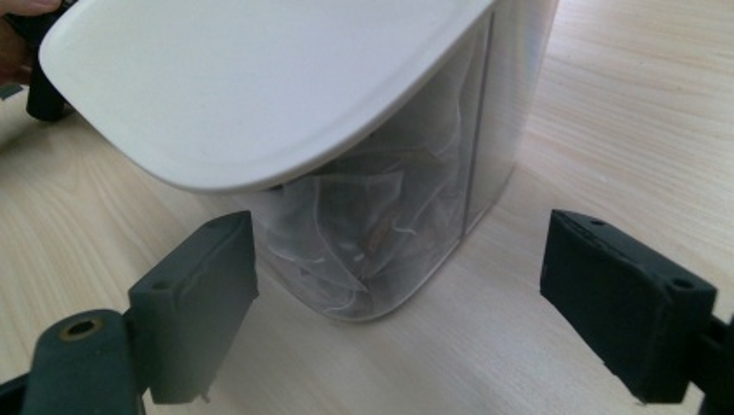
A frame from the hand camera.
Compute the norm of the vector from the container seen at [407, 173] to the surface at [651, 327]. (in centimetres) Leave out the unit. 6.9
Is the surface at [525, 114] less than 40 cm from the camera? yes
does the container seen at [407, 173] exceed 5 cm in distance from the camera yes
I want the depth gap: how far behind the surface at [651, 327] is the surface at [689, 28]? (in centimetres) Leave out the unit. 20.8
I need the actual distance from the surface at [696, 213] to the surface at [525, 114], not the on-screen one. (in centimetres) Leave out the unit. 9.8
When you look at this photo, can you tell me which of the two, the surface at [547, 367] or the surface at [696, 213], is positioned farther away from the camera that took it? surface at [696, 213]
